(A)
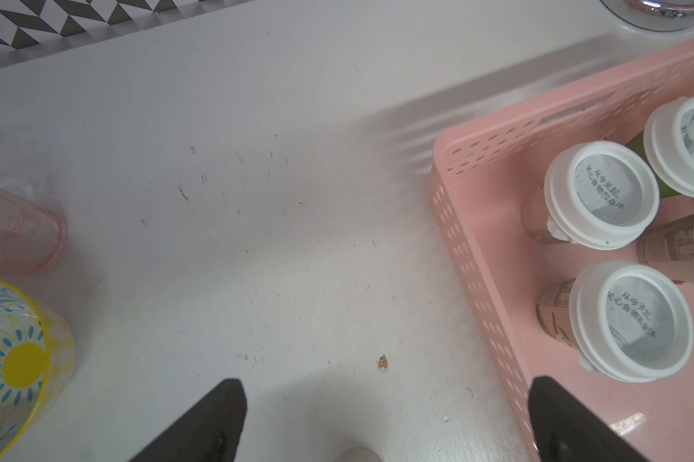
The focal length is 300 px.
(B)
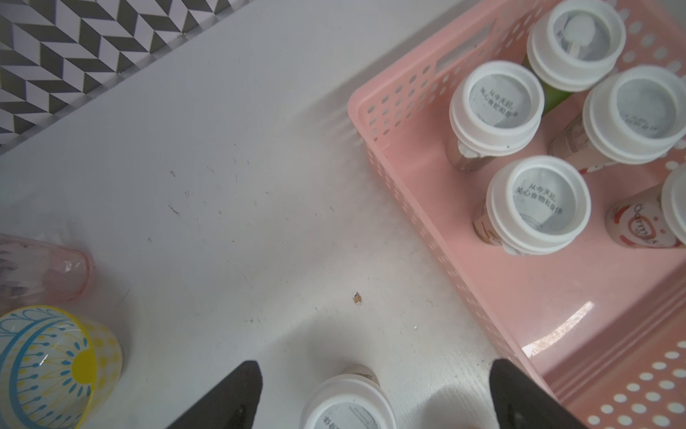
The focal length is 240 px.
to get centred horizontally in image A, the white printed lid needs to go left.
